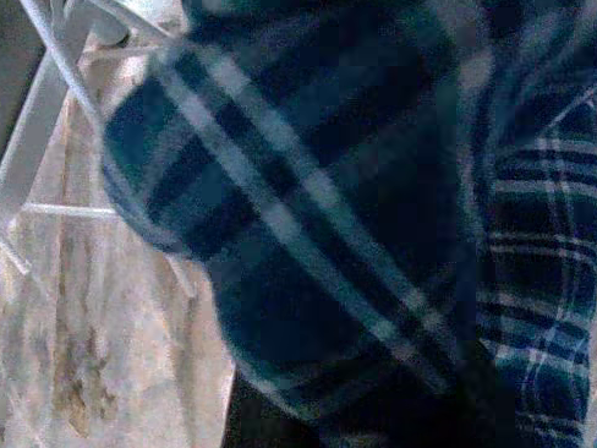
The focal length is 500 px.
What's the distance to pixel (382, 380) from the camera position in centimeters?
That's 5.7 cm.
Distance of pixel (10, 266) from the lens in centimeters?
104.2 cm.
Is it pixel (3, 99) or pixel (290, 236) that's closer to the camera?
Pixel (290, 236), I think.
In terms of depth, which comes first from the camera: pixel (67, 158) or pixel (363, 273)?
Pixel (363, 273), by the look of it.
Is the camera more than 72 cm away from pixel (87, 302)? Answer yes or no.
Yes
